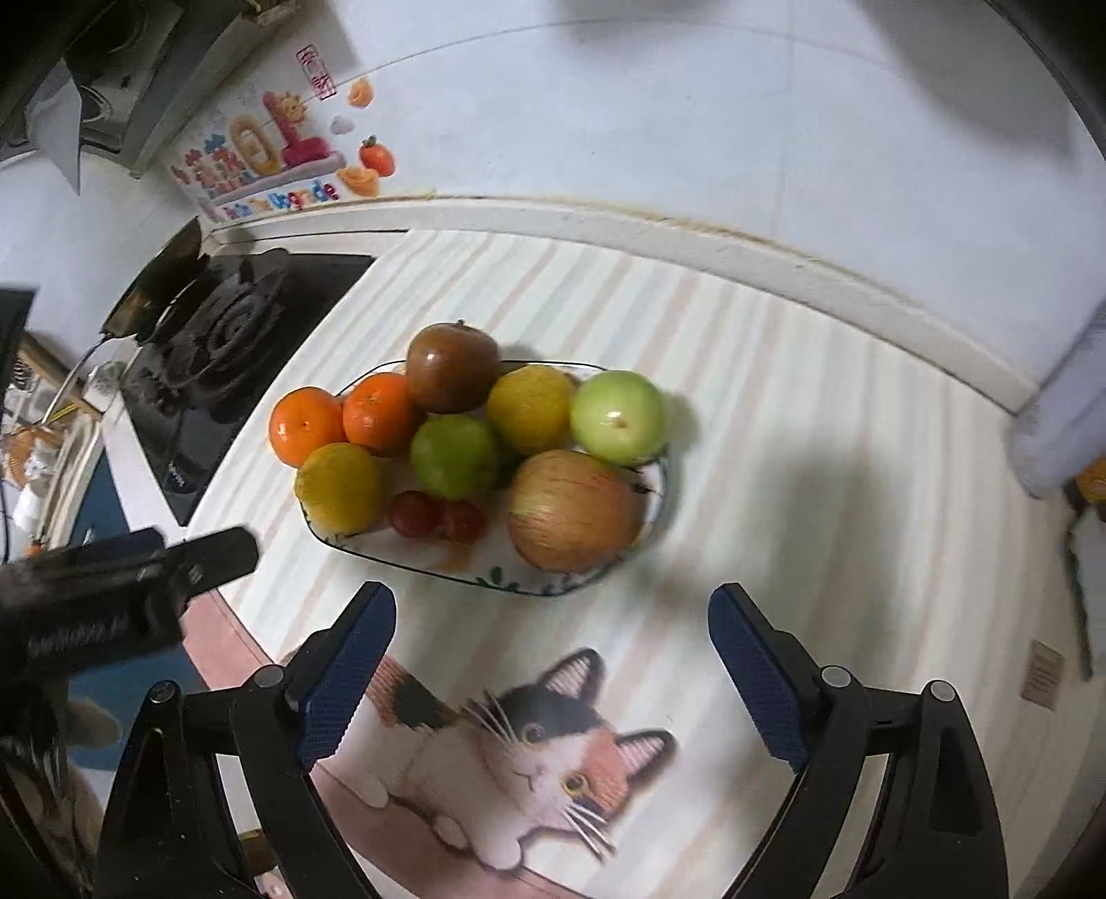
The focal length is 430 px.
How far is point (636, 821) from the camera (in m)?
0.186
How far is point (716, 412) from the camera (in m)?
0.288
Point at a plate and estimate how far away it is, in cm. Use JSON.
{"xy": [489, 563], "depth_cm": 25.8}
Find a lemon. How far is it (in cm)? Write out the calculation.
Pixel: (531, 401)
Edges: (522, 454), (535, 364)
Size in pixels = sqrt((535 - 522)**2 + (454 - 364)**2) = 91 px
Actual size ~ 5.6 cm
Distance = focal length * actual size / size in pixels = 430 * 5.6 / 91 = 26.5 cm
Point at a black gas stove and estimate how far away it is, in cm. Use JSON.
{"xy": [232, 329], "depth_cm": 46.2}
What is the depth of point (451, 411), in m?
0.273
